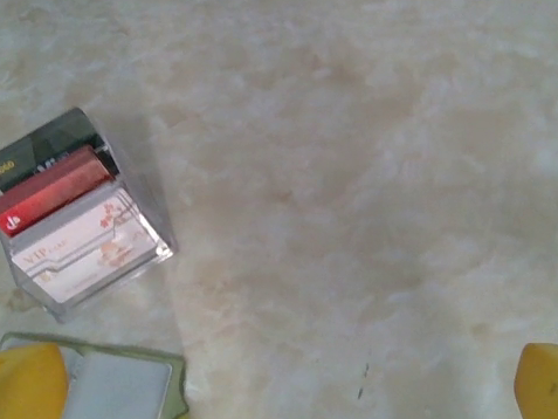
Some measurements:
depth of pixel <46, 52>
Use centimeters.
Close to 53.7 cm.
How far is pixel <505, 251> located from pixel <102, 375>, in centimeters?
Roughly 28.7 cm in a straight line.
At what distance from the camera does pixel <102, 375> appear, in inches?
About 12.6 in from the camera.
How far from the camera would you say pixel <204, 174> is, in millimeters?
394 mm or so.
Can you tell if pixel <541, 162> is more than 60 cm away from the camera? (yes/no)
no
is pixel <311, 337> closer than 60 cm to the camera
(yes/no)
yes
